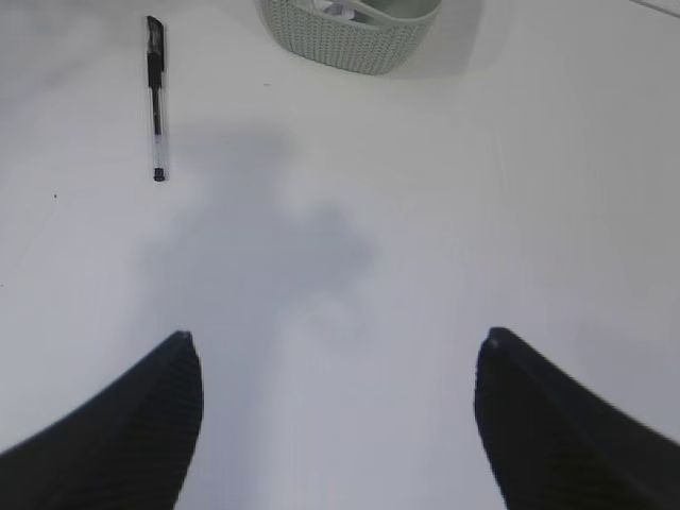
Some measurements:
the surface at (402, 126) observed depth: 45.4 cm
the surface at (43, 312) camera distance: 37.5 cm
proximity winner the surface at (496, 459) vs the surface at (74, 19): The surface at (496, 459)
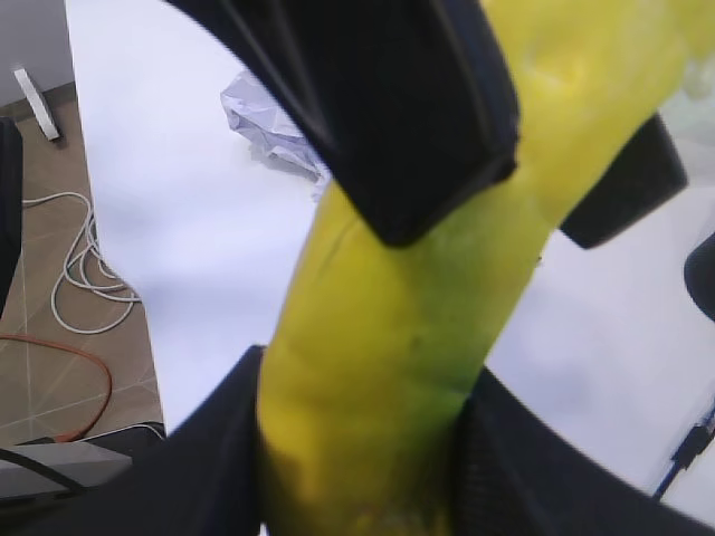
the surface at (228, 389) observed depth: 9.6 cm
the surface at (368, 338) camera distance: 7.5 cm
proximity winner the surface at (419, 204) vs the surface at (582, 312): The surface at (419, 204)
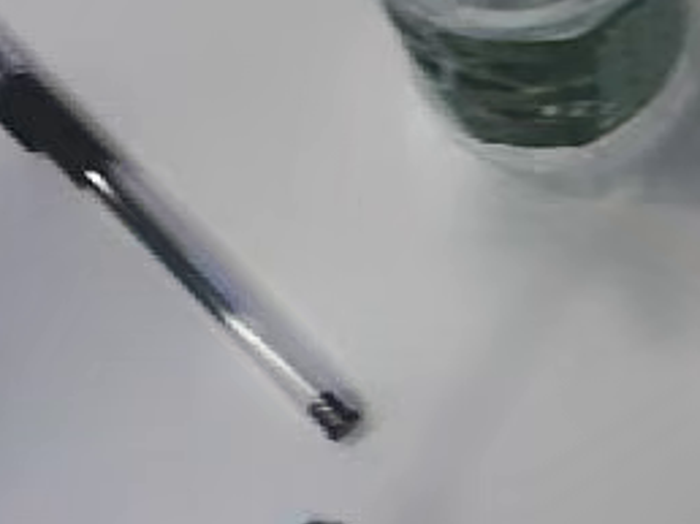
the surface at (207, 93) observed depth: 31.5 cm
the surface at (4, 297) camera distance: 31.4 cm
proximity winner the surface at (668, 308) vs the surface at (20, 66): The surface at (668, 308)
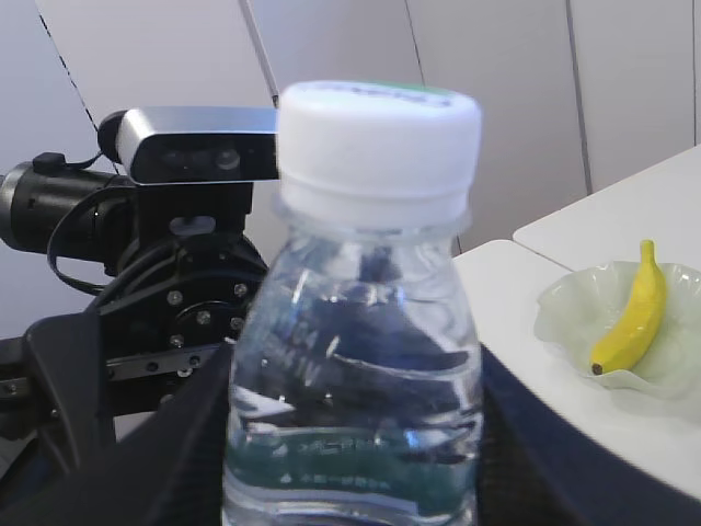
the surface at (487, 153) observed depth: 152.8 cm
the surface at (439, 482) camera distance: 8.6 cm
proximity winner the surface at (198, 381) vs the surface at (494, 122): The surface at (198, 381)
